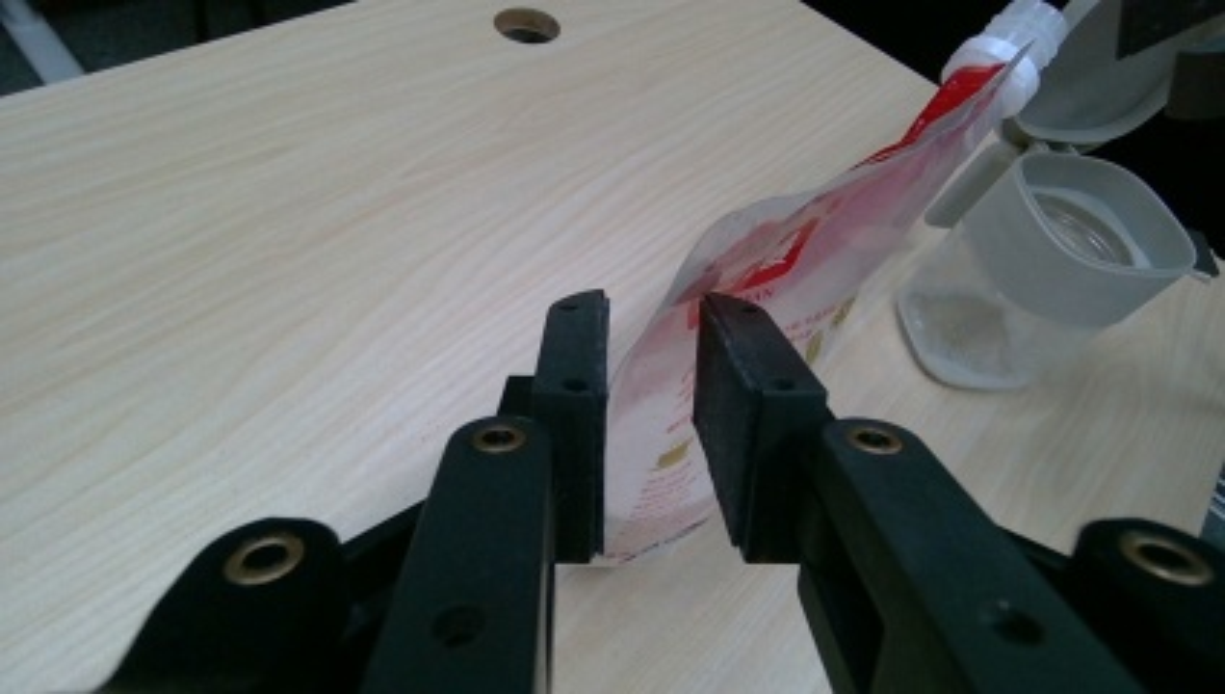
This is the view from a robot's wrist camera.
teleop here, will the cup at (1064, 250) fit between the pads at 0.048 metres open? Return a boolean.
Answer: false
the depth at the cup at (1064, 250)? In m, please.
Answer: around 0.266 metres
